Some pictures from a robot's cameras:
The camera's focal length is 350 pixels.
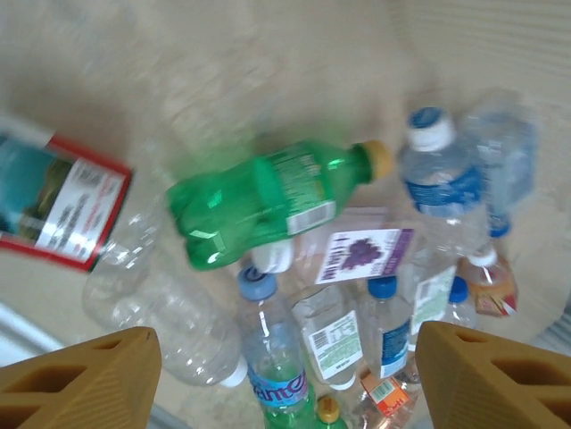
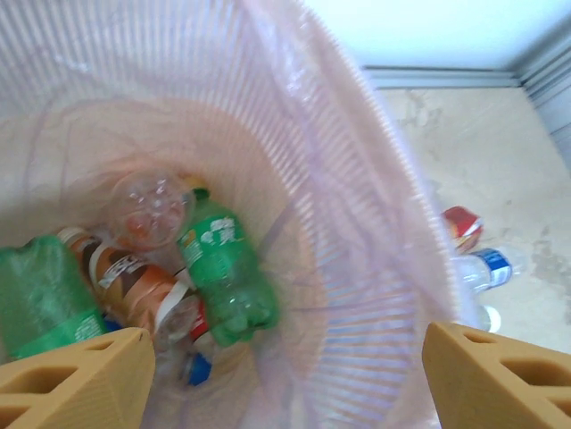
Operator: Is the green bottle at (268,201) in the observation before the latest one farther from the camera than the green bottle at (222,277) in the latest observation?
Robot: no
